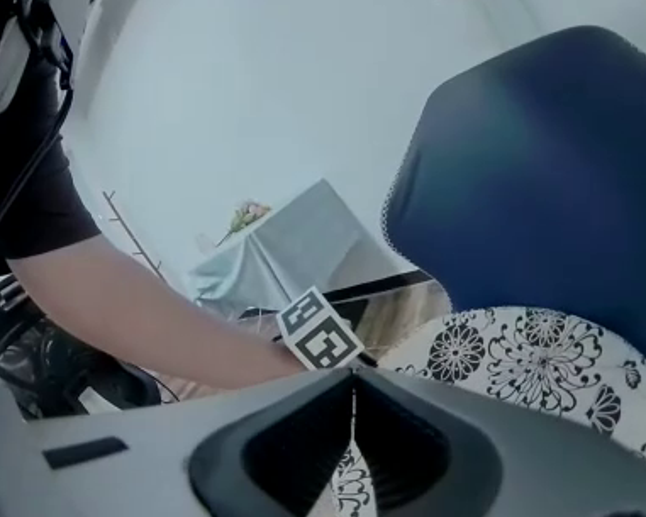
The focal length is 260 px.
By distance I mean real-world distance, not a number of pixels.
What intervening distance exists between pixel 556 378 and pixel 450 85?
1.408ft

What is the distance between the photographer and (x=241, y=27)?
1.029m

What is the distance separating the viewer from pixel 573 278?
240 millimetres

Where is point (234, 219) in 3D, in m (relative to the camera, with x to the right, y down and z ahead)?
(-0.486, -0.212, 1.375)

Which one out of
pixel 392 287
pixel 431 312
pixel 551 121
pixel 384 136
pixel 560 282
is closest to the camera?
pixel 551 121

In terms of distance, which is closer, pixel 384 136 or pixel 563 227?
pixel 563 227

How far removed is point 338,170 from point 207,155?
0.906m

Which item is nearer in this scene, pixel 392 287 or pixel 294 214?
pixel 294 214

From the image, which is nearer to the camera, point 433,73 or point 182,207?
point 433,73

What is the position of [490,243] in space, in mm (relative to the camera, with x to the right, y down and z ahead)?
(238, -21, 320)

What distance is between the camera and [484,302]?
1.239 ft

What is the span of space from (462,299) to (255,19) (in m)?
1.513

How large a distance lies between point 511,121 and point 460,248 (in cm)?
19.5

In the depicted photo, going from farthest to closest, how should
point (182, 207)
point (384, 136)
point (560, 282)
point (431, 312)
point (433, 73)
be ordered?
point (182, 207)
point (431, 312)
point (384, 136)
point (433, 73)
point (560, 282)

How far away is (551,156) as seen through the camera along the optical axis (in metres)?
0.213

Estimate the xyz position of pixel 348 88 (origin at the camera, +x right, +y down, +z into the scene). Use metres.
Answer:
(0.102, -0.761, 1.014)

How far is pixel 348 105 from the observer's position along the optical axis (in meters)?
1.055

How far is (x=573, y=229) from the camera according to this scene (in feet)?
0.718

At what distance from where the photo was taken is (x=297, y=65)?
1.041m

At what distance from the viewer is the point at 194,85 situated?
4.316 ft

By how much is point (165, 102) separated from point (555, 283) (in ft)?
7.068

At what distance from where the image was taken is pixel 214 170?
1573 millimetres

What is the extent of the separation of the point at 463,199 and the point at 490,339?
0.701 feet
